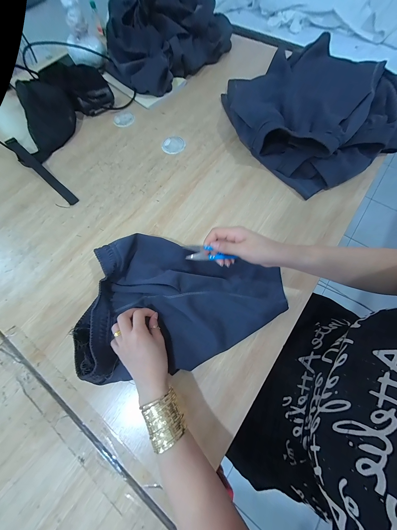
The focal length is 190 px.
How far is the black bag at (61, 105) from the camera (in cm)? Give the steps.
Edges: (33, 154), (111, 90)
Real size ~ 30.2 cm
Size in pixels = sqrt((111 - 33)**2 + (154 - 90)**2) = 101 px
Depth = focal length * real size / size in pixels = 190 * 30.2 / 101 = 56.8 cm
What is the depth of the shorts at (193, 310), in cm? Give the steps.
Edges: (72, 333), (285, 296)
Real size ~ 40.2 cm
Size in pixels = sqrt((285 - 72)**2 + (333 - 296)**2) = 216 px
Depth = focal length * real size / size in pixels = 190 * 40.2 / 216 = 35.4 cm
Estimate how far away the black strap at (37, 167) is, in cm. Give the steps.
Edges: (7, 140), (75, 204)
Real size ~ 25.2 cm
Size in pixels = sqrt((75 - 7)**2 + (204 - 140)**2) = 93 px
Depth = focal length * real size / size in pixels = 190 * 25.2 / 93 = 51.5 cm
